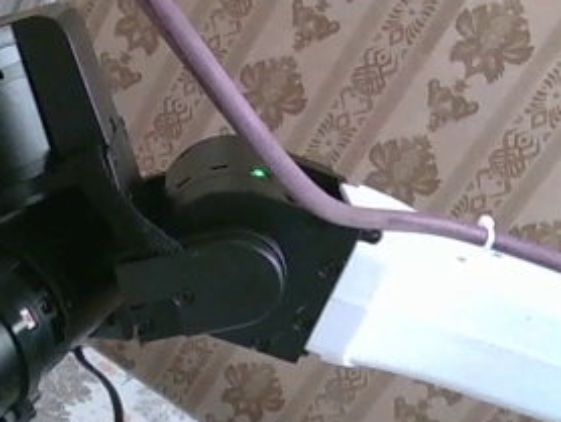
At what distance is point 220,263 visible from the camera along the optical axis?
260 mm

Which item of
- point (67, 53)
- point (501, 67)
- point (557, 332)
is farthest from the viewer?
point (501, 67)

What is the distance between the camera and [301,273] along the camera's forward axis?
276 mm

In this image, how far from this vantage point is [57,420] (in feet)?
2.07

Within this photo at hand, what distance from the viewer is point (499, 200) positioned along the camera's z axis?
0.74 m

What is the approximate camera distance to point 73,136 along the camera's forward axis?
0.866 ft

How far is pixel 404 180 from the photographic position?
74.6 centimetres

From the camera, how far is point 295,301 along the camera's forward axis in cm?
28.0

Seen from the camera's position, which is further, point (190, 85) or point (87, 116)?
point (190, 85)

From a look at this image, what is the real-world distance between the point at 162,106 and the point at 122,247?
517mm

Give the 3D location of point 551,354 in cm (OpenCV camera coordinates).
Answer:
(9.8, 5.3, 30.8)

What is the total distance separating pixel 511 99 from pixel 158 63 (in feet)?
1.06

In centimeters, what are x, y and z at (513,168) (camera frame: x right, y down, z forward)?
(20.1, -3.7, 72.8)

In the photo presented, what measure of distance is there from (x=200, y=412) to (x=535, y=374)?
0.57 metres

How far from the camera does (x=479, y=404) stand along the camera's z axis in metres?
0.78

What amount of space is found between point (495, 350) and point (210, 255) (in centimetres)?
11.7

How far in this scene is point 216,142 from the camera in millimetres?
309

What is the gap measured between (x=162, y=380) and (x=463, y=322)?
0.58m

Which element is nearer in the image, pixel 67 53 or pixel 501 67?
pixel 67 53

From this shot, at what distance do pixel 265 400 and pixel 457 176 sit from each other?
0.29 meters

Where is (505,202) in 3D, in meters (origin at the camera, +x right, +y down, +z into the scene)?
(0.196, -0.007, 0.736)

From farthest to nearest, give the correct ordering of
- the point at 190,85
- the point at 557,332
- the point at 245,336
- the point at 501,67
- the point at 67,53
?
the point at 190,85 → the point at 501,67 → the point at 557,332 → the point at 245,336 → the point at 67,53
